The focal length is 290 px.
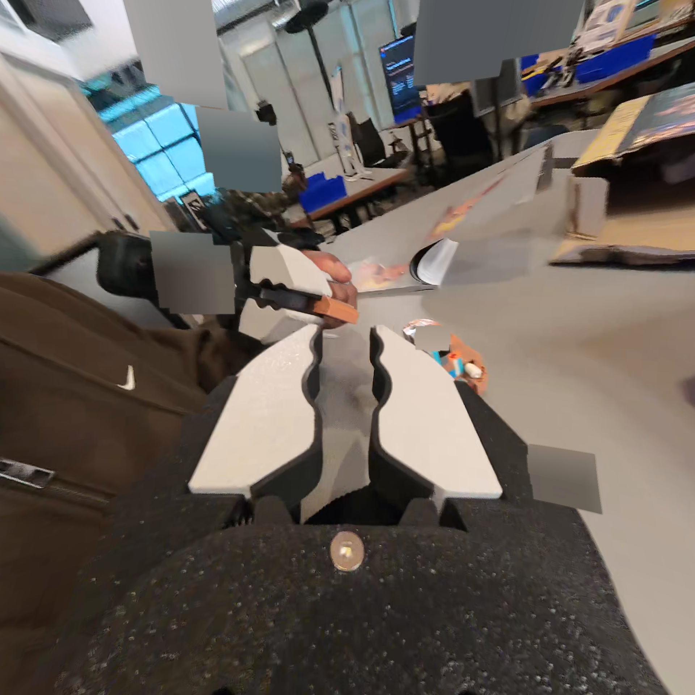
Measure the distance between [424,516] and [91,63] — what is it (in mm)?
4974

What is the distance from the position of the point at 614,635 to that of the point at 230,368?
0.382 m

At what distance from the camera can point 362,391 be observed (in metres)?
0.282

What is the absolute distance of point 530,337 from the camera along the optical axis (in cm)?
25.6

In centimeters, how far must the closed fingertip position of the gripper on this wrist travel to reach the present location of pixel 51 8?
469.6

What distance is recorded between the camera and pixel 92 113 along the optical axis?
3042 mm

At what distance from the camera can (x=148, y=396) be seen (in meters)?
0.247

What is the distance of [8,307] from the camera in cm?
23.7

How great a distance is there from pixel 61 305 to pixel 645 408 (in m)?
0.481

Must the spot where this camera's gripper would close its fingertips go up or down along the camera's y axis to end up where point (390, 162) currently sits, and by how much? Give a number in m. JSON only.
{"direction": "up", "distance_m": 2.553}

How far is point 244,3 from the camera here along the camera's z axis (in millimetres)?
3672

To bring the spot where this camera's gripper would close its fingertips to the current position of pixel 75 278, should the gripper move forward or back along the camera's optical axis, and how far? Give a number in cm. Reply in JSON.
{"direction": "forward", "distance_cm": 43.2}

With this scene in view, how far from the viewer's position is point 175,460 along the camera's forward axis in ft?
0.222

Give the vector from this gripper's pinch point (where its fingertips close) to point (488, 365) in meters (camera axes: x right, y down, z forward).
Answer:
(0.122, 0.024, 0.106)

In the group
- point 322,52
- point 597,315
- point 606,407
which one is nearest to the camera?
point 606,407

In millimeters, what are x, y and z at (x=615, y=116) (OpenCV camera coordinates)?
(371, -320, 403)

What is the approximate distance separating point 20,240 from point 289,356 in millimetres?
2573

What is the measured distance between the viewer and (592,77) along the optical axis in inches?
69.28

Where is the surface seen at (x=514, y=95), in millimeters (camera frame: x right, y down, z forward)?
(910, -1371, 1588)

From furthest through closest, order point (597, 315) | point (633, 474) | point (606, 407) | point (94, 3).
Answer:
point (94, 3) → point (597, 315) → point (606, 407) → point (633, 474)

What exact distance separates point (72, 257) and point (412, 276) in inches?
26.22

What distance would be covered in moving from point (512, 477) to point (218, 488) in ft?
0.215

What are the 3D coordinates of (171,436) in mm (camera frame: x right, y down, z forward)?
(-142, 71, 235)

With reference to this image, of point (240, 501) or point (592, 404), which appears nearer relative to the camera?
point (240, 501)

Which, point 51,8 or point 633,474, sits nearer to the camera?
point 633,474

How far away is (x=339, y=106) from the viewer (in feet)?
6.282
